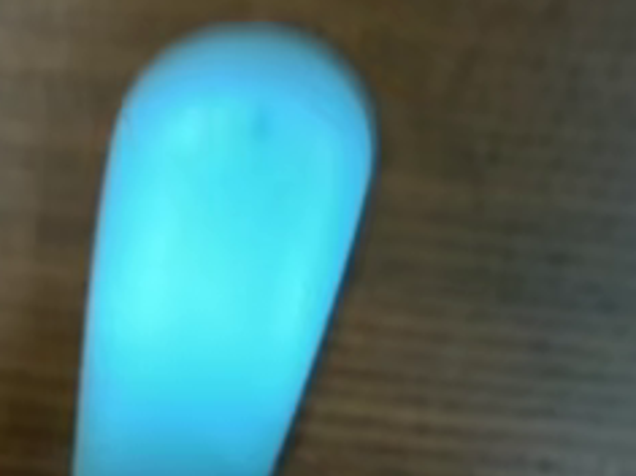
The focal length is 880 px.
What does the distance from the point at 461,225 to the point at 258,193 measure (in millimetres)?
21

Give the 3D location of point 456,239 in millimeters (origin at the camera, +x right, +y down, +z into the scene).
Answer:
(13, 0, 90)

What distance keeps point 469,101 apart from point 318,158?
15 mm

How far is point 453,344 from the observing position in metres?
0.094

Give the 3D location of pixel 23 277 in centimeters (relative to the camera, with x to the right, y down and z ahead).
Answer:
(-2.9, 0.4, 8.3)

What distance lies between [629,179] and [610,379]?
0.022 metres

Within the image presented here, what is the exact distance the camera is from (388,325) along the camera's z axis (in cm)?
9.2

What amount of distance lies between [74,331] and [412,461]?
3.9 cm

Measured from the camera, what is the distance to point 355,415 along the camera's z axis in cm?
9.5

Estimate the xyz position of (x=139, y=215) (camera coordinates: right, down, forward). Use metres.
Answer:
(-0.017, -0.002, 0.081)

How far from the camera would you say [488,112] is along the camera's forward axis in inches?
3.38

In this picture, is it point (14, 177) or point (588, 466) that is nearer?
point (14, 177)

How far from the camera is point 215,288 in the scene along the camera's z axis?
8.4cm

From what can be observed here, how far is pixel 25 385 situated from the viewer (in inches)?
3.44

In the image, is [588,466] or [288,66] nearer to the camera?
[288,66]

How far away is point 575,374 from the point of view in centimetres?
9.8

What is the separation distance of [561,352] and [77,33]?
2.29 inches

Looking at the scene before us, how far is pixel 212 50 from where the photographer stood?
0.078 metres

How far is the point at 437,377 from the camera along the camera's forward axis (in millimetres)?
95
